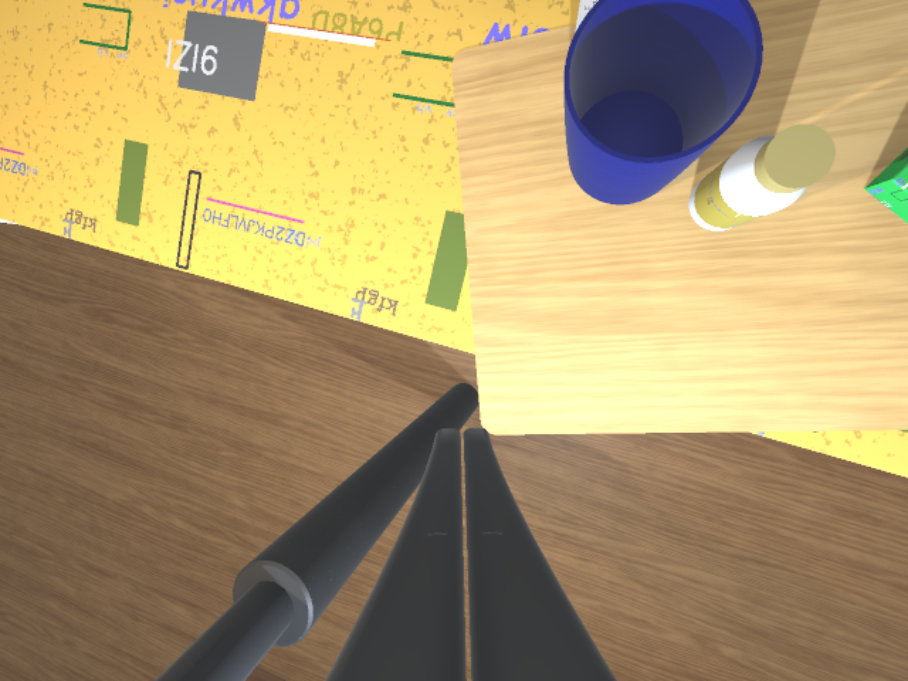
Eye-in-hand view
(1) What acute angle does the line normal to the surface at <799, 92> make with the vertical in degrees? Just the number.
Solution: 0
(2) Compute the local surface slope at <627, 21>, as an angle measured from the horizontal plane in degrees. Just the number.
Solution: 90
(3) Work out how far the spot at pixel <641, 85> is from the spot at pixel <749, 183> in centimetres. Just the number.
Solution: 12.9
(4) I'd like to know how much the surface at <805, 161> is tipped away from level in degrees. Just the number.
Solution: 0
